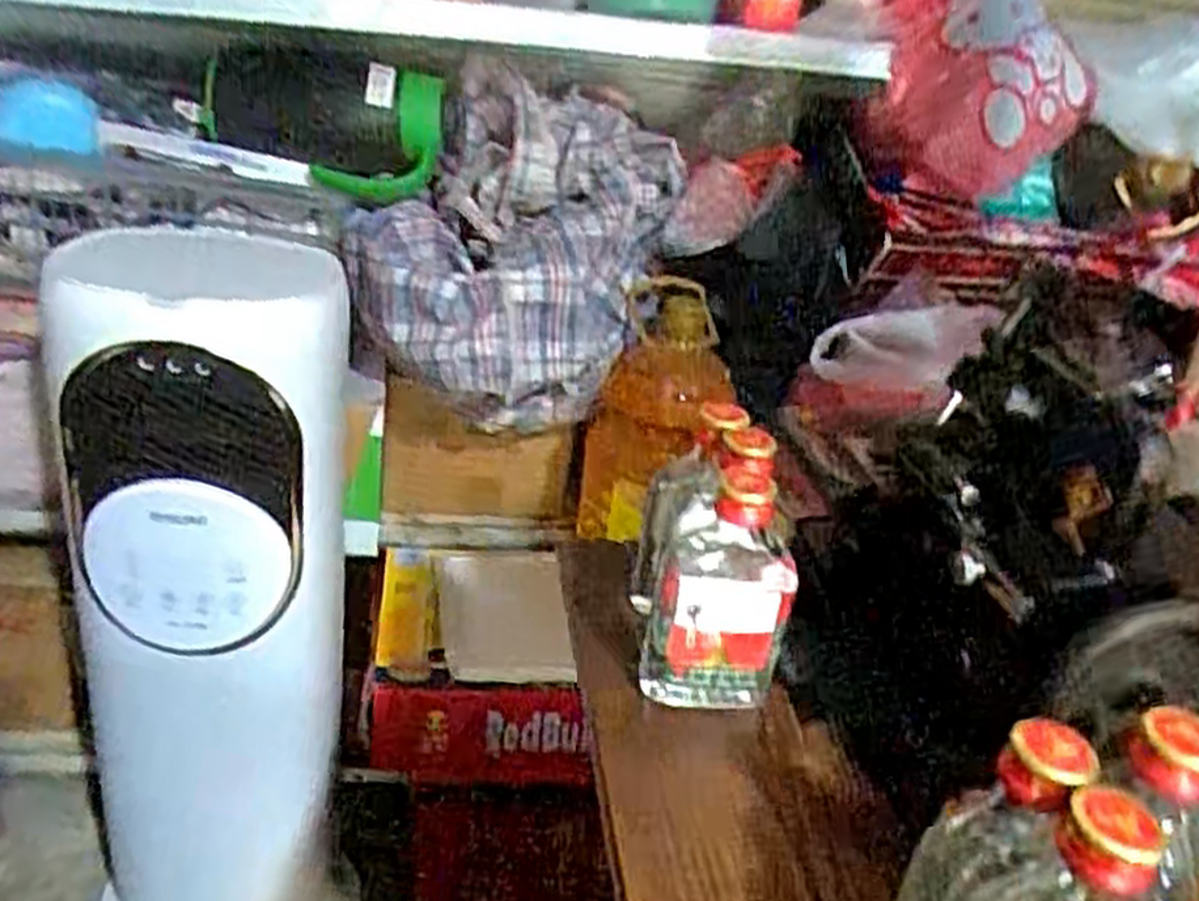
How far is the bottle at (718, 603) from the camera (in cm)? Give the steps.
Edge pixels: (755, 471), (687, 709)
True span ≈ 12.3 cm
Span in the image = √((755 - 687)² + (709 - 471)²) = 248 px
Focal length ≈ 990 px
Distance = focal length · true span / span in the image = 990 · 12.3 / 248 = 49.1 cm
